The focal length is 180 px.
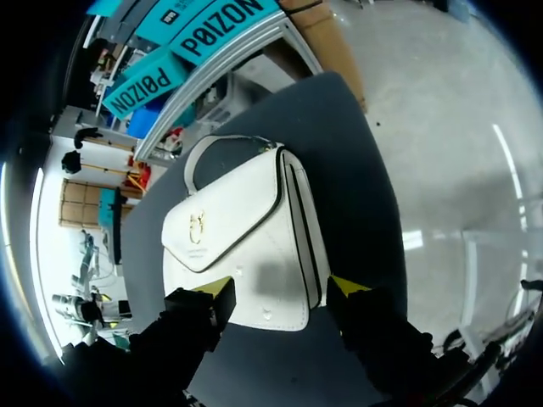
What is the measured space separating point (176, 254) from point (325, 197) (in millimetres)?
167

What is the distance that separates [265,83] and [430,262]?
1.271 m

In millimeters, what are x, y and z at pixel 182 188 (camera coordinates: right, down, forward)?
(-181, -40, 296)

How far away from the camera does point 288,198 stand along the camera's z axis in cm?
11.1

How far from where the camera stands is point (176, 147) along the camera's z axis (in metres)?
1.962

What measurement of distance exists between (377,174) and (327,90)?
0.372ft

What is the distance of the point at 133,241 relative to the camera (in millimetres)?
507

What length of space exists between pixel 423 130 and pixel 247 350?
3.505 ft

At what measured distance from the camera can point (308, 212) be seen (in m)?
0.125

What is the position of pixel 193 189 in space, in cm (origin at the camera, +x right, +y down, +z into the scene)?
(-14.0, -3.3, 26.1)

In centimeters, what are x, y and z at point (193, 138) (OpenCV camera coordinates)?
(-97.7, -80.0, 171.9)

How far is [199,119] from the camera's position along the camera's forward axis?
956 mm

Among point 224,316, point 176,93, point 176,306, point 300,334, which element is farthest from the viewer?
point 176,93

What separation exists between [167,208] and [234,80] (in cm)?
97.8

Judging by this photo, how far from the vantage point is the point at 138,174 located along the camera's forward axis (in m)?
2.593

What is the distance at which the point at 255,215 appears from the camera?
118 mm

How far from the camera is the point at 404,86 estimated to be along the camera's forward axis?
0.666 meters

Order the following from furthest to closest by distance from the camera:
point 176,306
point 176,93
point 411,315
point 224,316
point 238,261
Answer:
point 411,315 → point 176,93 → point 238,261 → point 224,316 → point 176,306

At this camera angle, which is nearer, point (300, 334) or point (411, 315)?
point (300, 334)

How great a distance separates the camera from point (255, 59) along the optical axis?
65.8cm

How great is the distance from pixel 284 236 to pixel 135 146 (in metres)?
3.954

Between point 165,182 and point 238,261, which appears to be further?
point 165,182

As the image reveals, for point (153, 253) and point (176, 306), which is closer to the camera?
point (176, 306)
